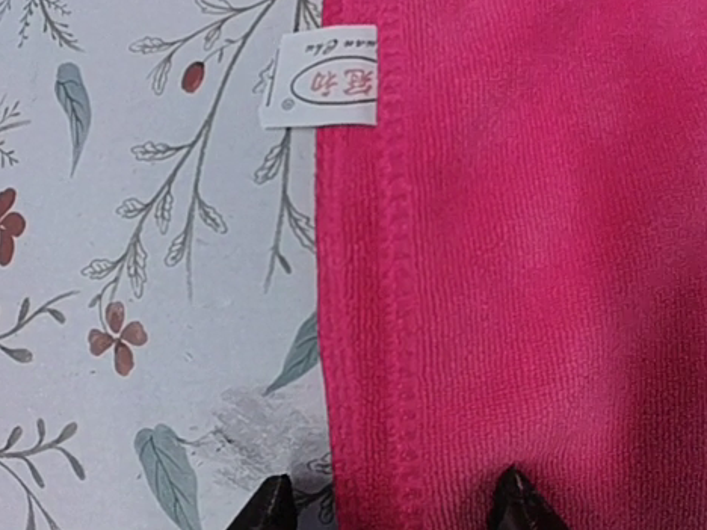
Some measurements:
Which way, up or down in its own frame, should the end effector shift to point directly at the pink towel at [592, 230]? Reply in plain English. Shift up.
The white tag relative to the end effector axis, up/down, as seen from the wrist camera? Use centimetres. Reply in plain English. Jog 7.1 cm up.
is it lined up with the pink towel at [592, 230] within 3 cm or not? Nope
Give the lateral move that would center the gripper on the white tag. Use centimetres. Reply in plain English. Estimate: 1.5 cm to the left.
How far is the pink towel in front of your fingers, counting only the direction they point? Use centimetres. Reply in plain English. Around 2.8 cm to go.
